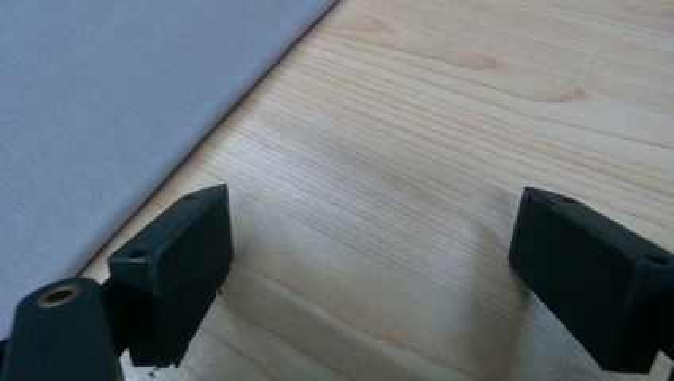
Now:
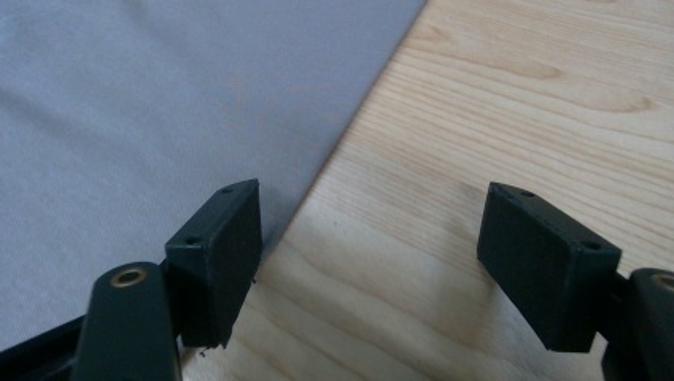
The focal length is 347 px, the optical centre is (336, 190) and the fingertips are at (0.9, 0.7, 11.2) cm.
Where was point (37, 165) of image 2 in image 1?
out of view
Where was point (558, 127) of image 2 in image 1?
[489, 117]
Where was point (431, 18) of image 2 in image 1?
[373, 9]
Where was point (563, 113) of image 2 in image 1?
[495, 103]
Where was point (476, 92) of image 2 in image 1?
[409, 82]
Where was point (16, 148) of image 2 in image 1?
out of view
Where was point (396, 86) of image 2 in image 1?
[328, 76]
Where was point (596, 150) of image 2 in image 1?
[524, 139]
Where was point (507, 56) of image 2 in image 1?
[445, 46]
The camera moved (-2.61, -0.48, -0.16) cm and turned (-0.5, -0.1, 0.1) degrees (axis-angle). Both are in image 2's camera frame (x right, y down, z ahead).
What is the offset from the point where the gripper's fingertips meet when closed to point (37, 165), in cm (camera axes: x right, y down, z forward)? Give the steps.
Match in image 1: out of view, so can't triangulate
Depth by eye ≈ 10.8 cm
Right of the camera = (x - centre x) × depth / focal length = (37 - 336) × 10.8 / 347 = -9.3 cm
Down from the camera = (y - centre y) × depth / focal length = (165 - 190) × 10.8 / 347 = -0.8 cm
Offset = (right, down, depth) - fingertips = (-9.3, -0.8, 10.8) - (0.9, 0.7, 11.2) = (-10.2, -1.5, -0.4) cm
Between the fingers? no
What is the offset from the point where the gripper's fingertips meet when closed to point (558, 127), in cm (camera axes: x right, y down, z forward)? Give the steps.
Match in image 1: (489, 117)
Lens distortion: small
Without the rotation = (489, 117) rotated by (0.5, 0.1, -0.1) degrees = (490, 114)
Disparity in x = 490 - 558 = -68 px
Pixels from centre = 490 - 336 = 154 px
Depth = (focal length × move right - pixels from centre × move ahead) / disparity = (347 × (-2.61) - 154 × (-0.16)) / (-68) = (-905.67 - (-24.64)) / (-68) = -881.03 / (-68) = 13.0 cm
Right of the camera = (x - centre x) × depth / focal length = (558 - 336) × 13.0 / 347 = 8.3 cm
Down from the camera = (y - centre y) × depth / focal length = (127 - 190) × 13.0 / 347 = -2.4 cm
Offset = (right, down, depth) - fingertips = (8.3, -2.4, 13.0) - (0.9, 0.7, 11.2) = (7.4, -3.1, 1.8) cm
Between the fingers? no
